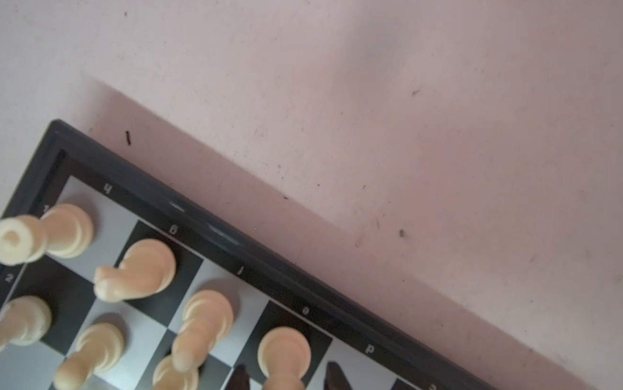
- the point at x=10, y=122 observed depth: 12.4 centimeters
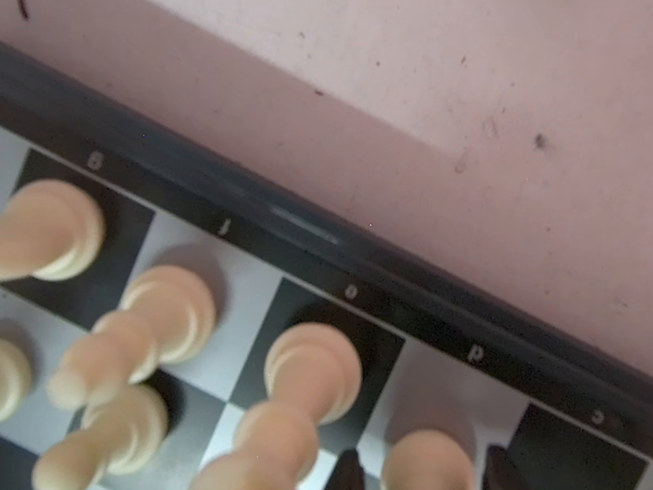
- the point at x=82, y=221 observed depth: 10.8 centimeters
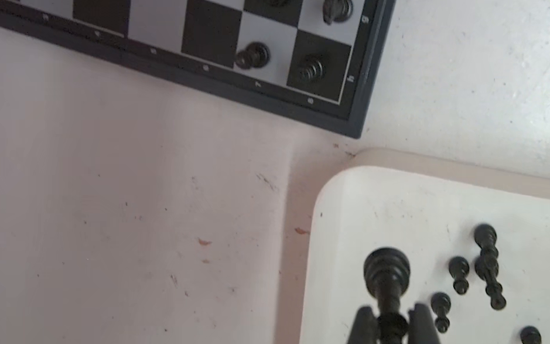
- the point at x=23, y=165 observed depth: 29.6 centimeters
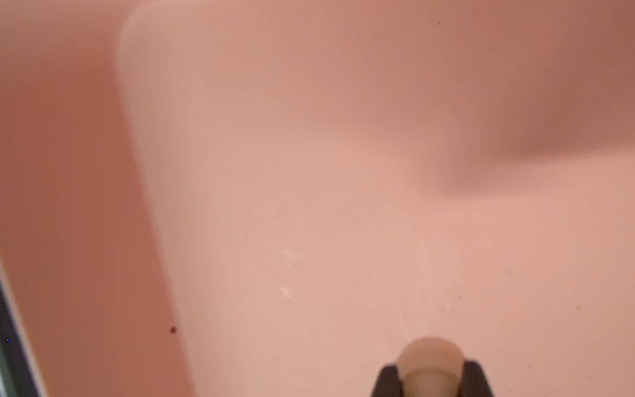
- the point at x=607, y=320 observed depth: 13.6 centimeters
